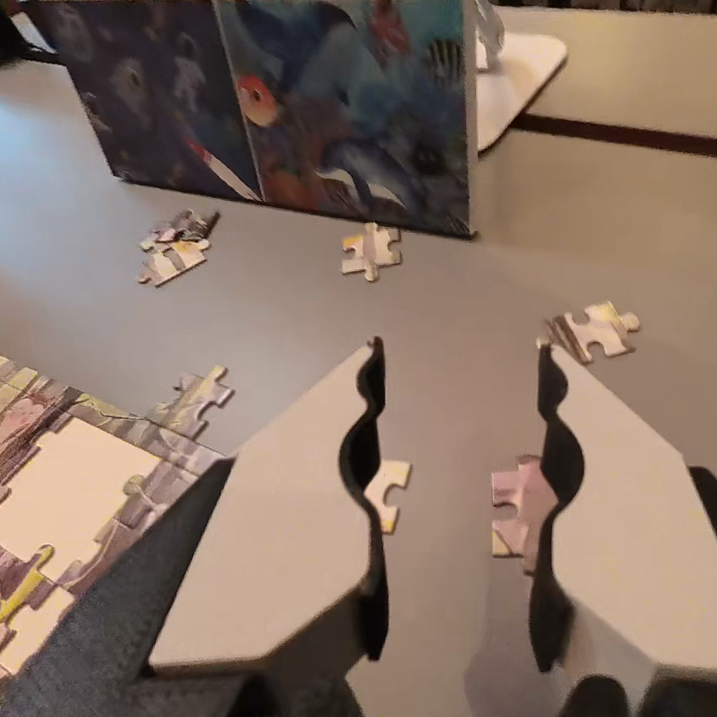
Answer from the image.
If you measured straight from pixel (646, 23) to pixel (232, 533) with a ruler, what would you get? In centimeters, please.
49.5

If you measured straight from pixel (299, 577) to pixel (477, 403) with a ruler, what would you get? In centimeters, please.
17.4

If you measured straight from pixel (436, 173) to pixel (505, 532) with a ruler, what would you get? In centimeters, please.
19.4

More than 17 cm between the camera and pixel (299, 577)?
no

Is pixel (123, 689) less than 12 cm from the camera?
yes

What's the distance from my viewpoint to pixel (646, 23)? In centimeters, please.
40.4

